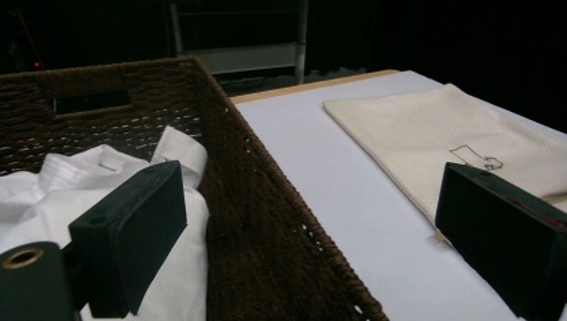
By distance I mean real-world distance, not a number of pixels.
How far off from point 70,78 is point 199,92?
0.135 metres

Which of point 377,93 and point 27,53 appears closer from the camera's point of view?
point 377,93

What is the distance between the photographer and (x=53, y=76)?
0.304 m

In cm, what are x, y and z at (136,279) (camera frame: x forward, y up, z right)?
(6.8, -2.8, -3.4)

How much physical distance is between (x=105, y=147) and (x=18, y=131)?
11.4 centimetres

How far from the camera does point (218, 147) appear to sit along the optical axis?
1.095ft

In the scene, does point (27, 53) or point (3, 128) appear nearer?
point (3, 128)

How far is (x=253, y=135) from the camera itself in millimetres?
219

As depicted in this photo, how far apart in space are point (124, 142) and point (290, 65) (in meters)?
1.637

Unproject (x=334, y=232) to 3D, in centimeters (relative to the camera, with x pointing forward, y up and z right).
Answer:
(30.5, -7.5, 5.3)

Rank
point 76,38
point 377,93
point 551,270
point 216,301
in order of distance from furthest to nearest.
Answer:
point 76,38 → point 377,93 → point 216,301 → point 551,270

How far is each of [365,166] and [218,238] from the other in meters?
0.217

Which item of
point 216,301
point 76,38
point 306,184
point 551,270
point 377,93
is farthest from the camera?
point 76,38

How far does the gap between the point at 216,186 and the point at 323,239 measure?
217mm

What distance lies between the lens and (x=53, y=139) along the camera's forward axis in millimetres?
336

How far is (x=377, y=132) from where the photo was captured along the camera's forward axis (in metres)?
0.457

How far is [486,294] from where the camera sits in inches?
10.09

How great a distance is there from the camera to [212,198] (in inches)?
12.85

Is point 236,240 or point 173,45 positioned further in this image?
point 173,45

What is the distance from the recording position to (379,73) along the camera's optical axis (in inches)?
28.99

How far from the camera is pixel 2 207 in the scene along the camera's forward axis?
0.223m

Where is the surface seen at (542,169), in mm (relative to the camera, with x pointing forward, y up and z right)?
(388, -12, 345)

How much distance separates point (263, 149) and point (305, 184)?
6.56 inches
